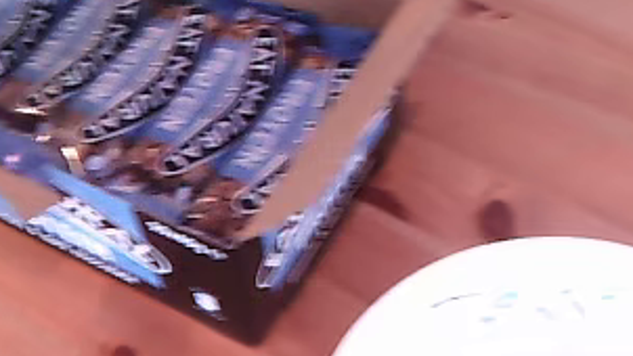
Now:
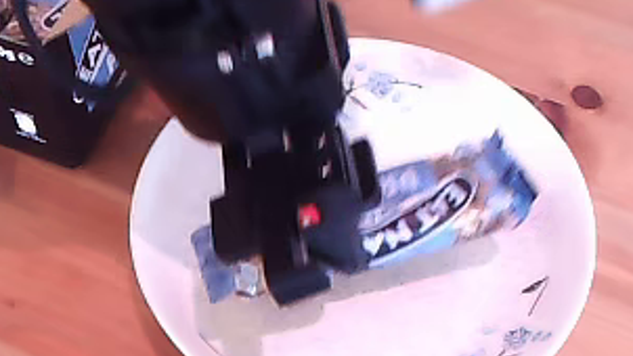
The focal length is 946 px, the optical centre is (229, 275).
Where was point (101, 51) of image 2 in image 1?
[293, 230]
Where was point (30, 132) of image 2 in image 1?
[209, 310]
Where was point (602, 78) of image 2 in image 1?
out of view
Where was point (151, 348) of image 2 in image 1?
out of view
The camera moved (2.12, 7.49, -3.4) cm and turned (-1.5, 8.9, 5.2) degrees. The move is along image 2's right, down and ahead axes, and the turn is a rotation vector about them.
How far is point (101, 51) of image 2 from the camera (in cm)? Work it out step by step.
In image 1: (293, 230)
Lens distortion: small
Without the rotation = (293, 230) rotated by (1.5, -8.9, -5.2) degrees = (140, 206)
Shift in y = 206 - 51 = 155 px
Pixels from centre = 206 - 275 = -69 px
Depth = (focal length * move down - pixels from centre * move ahead) / shift = (946 * 7.49 - (-69) * (-3.4)) / 155 = (7085.54 - 234.6) / 155 = 6850.94 / 155 = 44.2 cm
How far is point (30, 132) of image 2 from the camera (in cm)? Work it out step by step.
In image 1: (209, 310)
Lens distortion: small
Without the rotation = (209, 310) rotated by (1.5, -8.9, -5.2) degrees = (63, 294)
Shift in y = 294 - 132 = 162 px
Pixels from centre = 294 - 275 = 19 px
Depth = (focal length * move down - pixels from centre * move ahead) / shift = (946 * 7.49 - 19 * (-3.4)) / 162 = (7085.54 - (-64.6)) / 162 = 7150.14 / 162 = 44.1 cm
